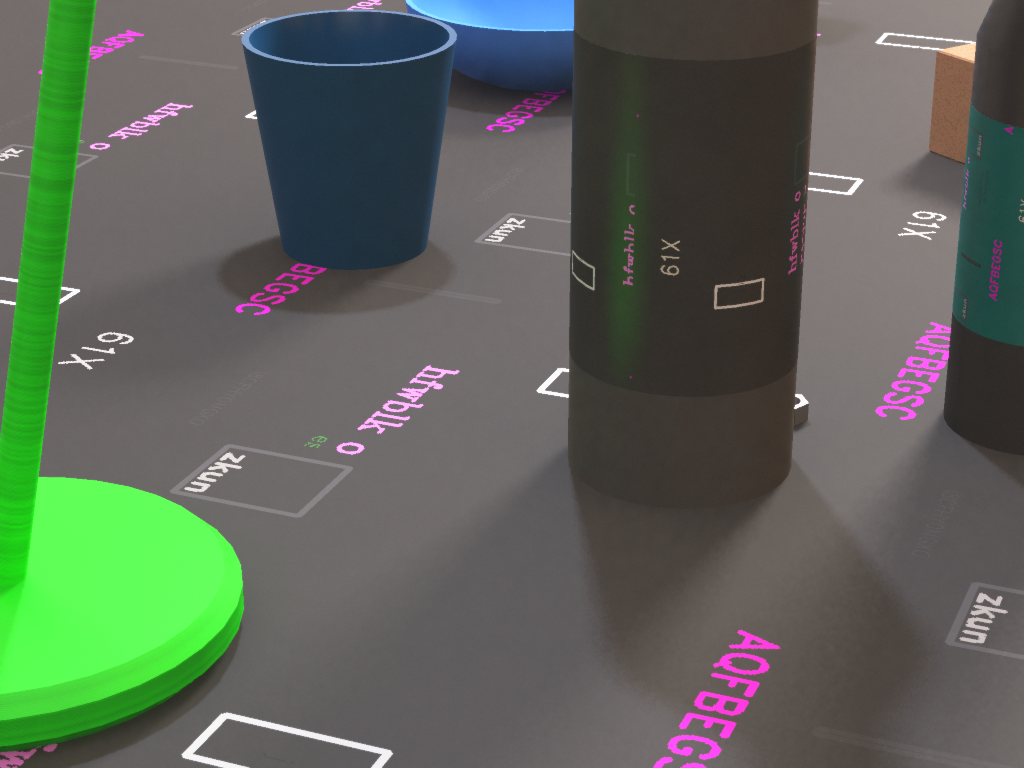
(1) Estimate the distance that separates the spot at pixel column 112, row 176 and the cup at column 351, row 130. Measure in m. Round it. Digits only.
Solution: 0.19
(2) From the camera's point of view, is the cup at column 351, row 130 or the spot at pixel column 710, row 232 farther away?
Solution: cup at column 351, row 130
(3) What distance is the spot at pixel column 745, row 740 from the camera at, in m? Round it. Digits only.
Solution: 0.61
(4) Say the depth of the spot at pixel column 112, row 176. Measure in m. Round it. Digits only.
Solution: 1.04
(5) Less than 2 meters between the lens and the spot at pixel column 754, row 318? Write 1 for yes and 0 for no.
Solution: 1
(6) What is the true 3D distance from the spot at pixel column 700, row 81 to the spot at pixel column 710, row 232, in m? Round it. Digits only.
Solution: 0.05
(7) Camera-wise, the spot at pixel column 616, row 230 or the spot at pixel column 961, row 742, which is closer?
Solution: spot at pixel column 961, row 742
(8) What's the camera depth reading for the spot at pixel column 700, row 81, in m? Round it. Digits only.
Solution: 0.68
